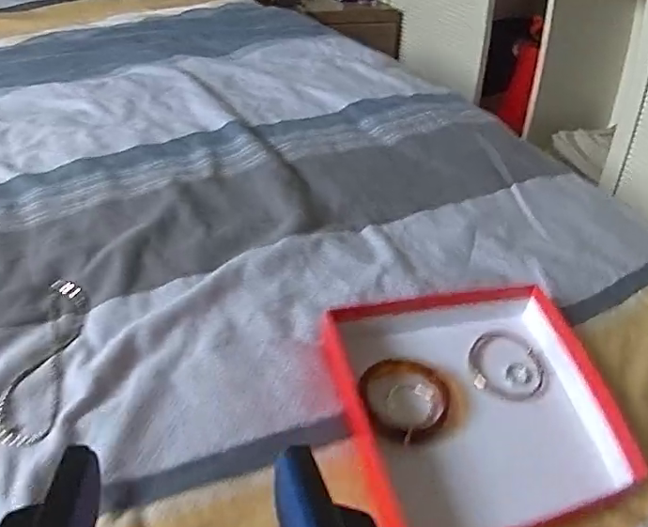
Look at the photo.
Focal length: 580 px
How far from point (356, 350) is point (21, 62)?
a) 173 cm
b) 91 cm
b)
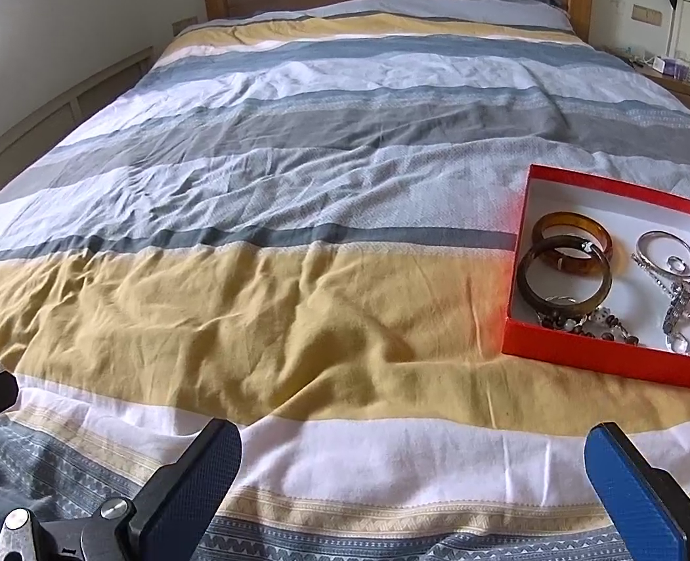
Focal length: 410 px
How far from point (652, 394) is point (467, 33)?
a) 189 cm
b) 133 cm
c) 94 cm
b)
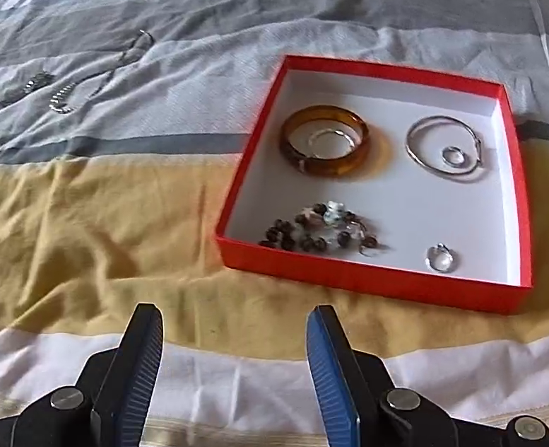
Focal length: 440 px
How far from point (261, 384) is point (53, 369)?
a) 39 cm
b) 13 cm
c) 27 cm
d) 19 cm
b)
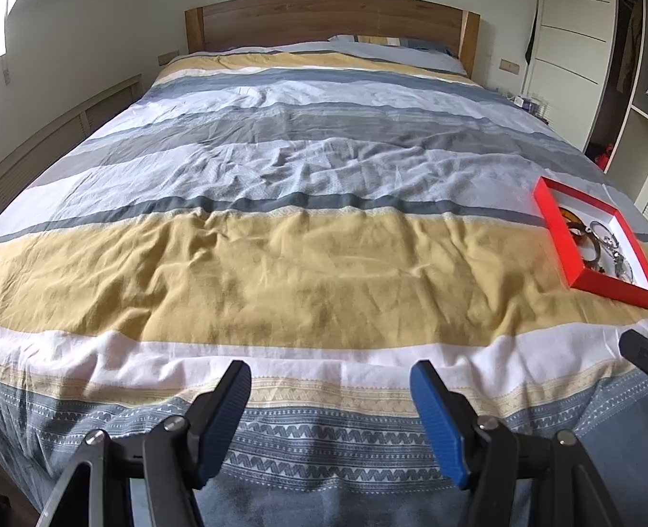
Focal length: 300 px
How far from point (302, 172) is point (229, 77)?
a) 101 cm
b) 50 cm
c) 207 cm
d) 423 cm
a)
